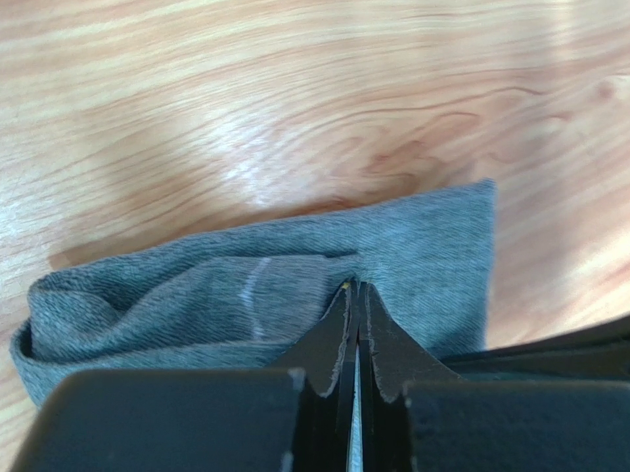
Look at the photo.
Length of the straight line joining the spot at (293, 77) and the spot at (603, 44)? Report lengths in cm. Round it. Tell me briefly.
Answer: Measured point to point, the spot at (293, 77) and the spot at (603, 44) are 15 centimeters apart.
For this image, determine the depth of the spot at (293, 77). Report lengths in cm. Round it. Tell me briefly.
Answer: The z-distance from the camera to the spot at (293, 77) is 13 centimeters.
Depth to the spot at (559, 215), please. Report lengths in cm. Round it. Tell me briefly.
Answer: Measured from the camera, the spot at (559, 215) is 20 centimeters away.
